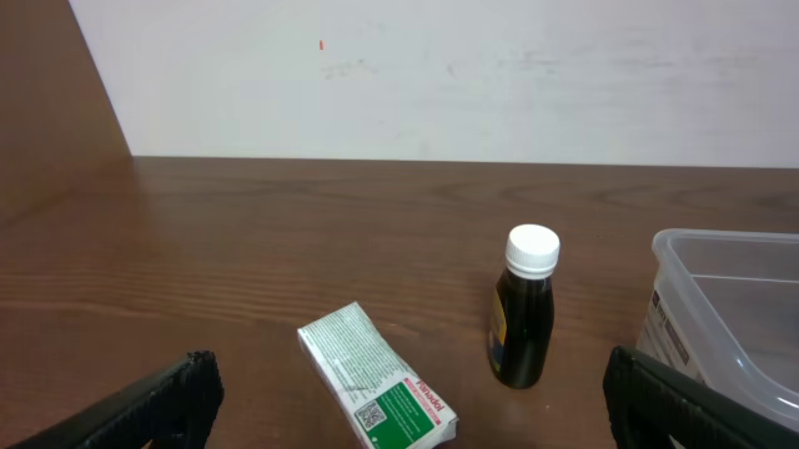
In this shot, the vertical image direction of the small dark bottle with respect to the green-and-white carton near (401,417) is up.
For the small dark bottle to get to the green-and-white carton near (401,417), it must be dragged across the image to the left.
